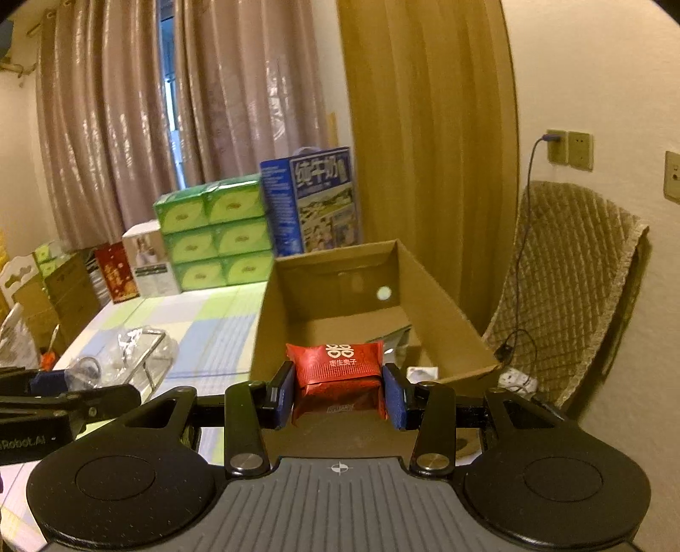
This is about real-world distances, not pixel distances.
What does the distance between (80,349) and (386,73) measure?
0.972 metres

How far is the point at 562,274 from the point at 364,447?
0.631 meters

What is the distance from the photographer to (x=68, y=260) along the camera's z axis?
1.031 meters

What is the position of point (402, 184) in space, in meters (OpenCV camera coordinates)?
(0.165, -0.275, 0.774)

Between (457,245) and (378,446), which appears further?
(457,245)

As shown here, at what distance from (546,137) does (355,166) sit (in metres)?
0.496

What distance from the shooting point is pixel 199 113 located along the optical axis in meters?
1.254

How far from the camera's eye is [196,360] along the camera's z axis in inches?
19.20

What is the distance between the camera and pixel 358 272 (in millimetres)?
519

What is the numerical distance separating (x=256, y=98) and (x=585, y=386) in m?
1.685

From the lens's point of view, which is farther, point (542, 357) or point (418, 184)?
point (418, 184)

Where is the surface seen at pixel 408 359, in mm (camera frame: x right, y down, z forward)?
(99, 94, 432)

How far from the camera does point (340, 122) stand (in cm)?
91.8

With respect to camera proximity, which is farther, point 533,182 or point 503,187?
point 503,187

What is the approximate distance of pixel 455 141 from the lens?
731mm

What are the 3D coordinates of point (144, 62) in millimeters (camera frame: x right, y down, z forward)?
(-990, -1174, 1074)

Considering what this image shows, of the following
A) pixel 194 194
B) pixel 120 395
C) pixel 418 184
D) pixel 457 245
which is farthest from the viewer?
pixel 457 245

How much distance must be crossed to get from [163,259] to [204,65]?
118.2 centimetres

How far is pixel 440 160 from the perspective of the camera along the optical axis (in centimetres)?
75.2

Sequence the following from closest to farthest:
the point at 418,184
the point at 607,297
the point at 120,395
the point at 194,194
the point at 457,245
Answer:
the point at 120,395
the point at 607,297
the point at 194,194
the point at 418,184
the point at 457,245

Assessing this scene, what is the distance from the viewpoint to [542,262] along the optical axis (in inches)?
26.36

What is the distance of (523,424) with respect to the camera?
0.236 feet

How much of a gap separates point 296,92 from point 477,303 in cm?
123.9
